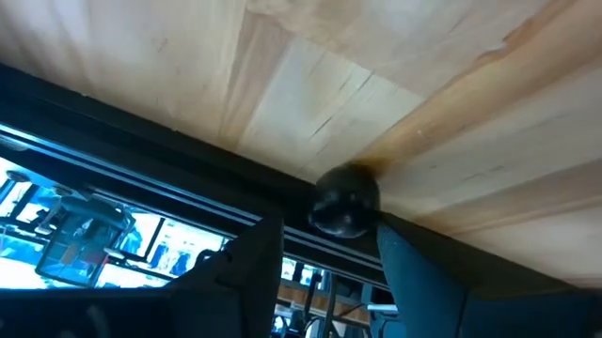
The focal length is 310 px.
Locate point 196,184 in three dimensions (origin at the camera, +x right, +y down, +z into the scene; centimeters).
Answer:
(-4.0, 0.5, 11.3)

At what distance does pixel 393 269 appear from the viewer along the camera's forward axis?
0.092 meters

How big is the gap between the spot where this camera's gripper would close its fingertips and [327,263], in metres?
0.063

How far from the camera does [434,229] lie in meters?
0.136

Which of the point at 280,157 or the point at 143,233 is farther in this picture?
the point at 143,233

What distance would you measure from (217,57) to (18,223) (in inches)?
131.38

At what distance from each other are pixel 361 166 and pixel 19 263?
3.381m

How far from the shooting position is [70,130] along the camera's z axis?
10.6cm

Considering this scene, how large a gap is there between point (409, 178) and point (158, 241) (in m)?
2.972

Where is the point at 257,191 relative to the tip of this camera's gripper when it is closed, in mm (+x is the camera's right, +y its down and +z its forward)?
(-28, -12, 11)

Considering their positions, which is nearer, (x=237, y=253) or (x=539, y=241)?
(x=237, y=253)

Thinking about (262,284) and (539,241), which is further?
(539,241)

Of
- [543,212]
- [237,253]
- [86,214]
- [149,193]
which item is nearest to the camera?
[237,253]

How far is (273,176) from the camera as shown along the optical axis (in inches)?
4.75

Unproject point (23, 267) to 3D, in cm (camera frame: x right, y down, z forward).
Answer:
(-226.9, 77.3, 244.6)

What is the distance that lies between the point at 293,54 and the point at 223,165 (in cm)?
6.1

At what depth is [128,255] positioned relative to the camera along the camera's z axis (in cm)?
259.6

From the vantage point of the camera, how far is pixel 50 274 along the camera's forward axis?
2.397m

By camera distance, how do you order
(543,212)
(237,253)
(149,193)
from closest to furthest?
(237,253) < (543,212) < (149,193)

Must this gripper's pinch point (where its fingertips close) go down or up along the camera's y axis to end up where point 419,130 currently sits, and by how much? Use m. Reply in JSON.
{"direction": "up", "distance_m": 0.030}

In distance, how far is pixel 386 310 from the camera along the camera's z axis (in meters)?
0.281

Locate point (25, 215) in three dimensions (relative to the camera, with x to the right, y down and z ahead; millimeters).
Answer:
(-2296, 360, 2489)

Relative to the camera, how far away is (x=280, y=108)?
3.41 inches

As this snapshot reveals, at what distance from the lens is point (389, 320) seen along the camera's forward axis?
30.0cm

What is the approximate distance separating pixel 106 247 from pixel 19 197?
82.4 cm

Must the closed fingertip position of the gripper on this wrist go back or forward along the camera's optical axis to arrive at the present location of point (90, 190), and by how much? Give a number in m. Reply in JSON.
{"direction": "forward", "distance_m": 0.035}
